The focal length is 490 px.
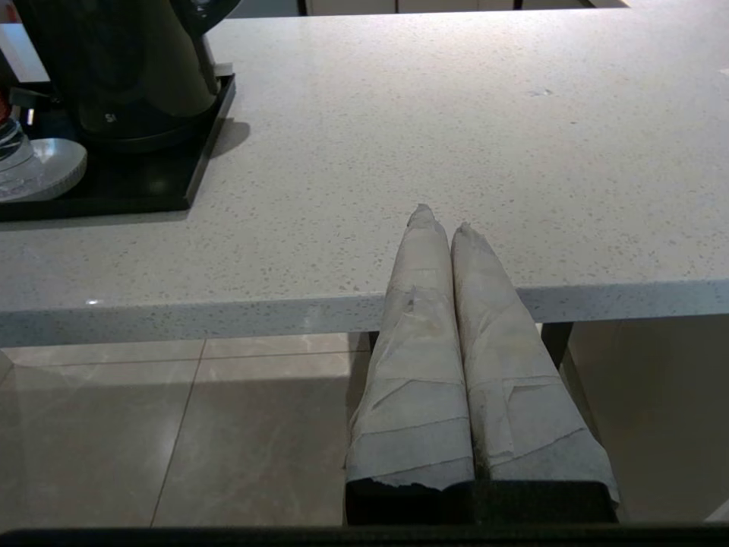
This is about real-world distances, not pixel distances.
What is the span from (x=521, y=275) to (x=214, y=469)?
1.002 m

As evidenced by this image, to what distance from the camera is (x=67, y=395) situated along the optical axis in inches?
50.12

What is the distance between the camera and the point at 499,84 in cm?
52.7

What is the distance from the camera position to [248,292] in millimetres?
337

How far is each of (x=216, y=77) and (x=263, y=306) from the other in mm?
326

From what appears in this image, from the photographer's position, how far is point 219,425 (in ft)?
3.887

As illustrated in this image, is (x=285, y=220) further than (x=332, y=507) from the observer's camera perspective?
No

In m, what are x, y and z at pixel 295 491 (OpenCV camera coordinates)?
(-0.148, 0.474, 1.065)

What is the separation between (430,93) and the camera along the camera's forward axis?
0.519 meters

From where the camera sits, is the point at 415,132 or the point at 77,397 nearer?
the point at 415,132

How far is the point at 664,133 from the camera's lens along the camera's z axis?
1.457ft

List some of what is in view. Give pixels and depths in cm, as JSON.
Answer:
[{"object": "tray", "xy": [146, 181], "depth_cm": 43.2}, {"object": "counter", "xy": [526, 152], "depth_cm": 43.4}]

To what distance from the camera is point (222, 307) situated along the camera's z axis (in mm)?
336

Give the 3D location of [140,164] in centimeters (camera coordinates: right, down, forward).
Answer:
(-19.9, -9.7, 45.1)

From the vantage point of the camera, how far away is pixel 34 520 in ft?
3.543

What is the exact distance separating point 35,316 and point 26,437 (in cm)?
109.5

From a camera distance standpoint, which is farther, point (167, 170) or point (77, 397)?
point (77, 397)

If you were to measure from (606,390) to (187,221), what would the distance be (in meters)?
0.927
